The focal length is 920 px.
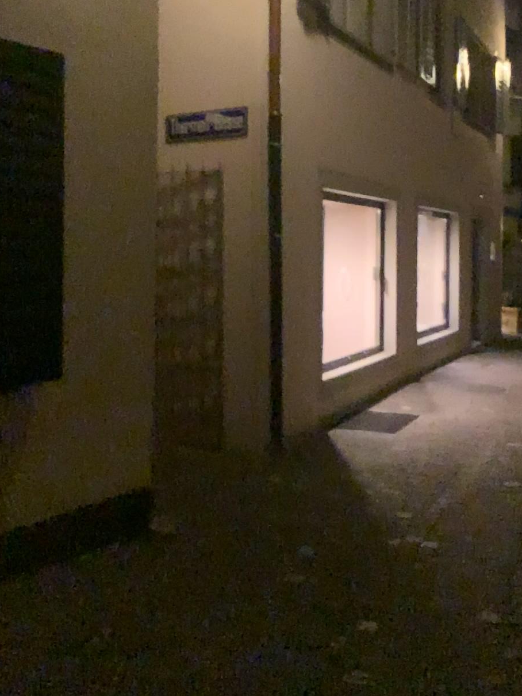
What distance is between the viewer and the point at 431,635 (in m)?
3.78

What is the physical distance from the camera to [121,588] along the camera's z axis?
4232 mm

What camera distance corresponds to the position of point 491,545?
486 cm

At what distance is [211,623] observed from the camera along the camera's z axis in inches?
155

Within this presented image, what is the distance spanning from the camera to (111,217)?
15.7 feet

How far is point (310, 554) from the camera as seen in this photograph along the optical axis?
15.5 ft

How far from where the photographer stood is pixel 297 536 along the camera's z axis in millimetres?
4941

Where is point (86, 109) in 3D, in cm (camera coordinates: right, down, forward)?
(-88, -119, 459)

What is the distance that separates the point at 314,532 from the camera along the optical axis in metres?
5.02

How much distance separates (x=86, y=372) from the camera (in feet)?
15.6

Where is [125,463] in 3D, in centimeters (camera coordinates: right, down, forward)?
(-72, 61, 504)

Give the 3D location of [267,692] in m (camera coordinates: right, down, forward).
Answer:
(0.03, 1.21, 3.40)
